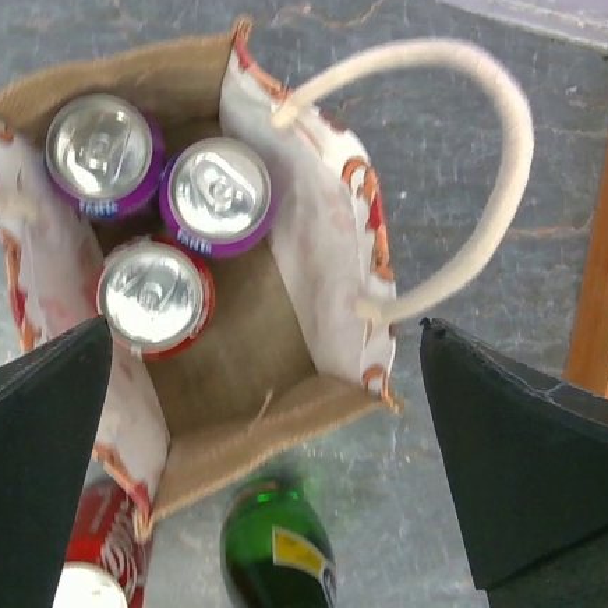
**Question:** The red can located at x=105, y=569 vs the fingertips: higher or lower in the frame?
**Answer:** Lower.

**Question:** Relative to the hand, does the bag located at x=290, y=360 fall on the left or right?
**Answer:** Right.

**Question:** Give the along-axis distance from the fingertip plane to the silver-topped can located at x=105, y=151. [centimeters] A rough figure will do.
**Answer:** Approx. 15 cm.

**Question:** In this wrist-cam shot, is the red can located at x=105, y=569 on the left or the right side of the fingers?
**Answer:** Left.

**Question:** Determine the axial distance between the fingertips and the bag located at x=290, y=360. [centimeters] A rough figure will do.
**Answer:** Approx. 12 cm.

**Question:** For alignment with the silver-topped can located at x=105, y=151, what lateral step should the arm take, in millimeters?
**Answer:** Left by 84 mm.

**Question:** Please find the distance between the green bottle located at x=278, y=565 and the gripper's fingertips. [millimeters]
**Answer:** Approx. 188 mm.

